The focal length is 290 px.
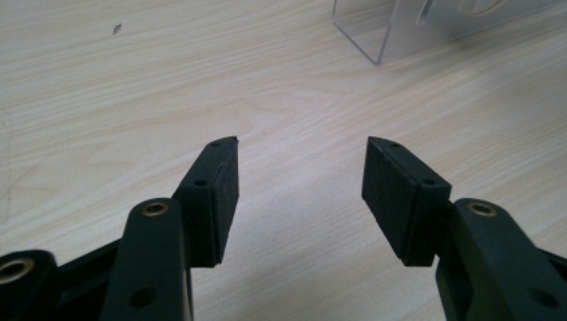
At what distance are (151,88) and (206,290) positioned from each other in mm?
143

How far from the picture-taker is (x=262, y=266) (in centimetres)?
13.8

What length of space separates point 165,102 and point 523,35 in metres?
0.292

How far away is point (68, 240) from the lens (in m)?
0.144

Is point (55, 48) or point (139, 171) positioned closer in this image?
point (139, 171)

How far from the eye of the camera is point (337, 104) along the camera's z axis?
19.6 centimetres

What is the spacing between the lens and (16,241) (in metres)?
0.144

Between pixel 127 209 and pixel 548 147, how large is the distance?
0.819 feet

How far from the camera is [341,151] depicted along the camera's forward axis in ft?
0.573

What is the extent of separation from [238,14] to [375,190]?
0.721 feet

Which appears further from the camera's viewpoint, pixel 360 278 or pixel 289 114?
pixel 289 114

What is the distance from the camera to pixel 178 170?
167 millimetres

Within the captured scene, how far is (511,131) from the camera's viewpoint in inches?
7.25

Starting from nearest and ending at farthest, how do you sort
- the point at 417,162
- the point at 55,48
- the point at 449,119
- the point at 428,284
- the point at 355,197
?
the point at 417,162, the point at 428,284, the point at 355,197, the point at 449,119, the point at 55,48

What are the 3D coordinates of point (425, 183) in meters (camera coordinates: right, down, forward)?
(0.038, 0.006, 0.077)

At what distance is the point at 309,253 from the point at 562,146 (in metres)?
0.173

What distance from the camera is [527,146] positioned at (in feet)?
0.584

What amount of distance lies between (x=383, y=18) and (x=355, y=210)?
0.612 ft

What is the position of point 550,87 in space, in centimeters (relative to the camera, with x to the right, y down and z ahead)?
(19.1, -5.3, 20.7)

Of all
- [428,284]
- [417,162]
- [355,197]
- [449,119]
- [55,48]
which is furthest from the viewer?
[55,48]

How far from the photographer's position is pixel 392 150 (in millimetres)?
96

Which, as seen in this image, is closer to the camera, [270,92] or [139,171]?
[139,171]

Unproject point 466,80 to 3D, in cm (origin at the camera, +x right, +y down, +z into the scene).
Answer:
(13.3, -5.8, 21.0)
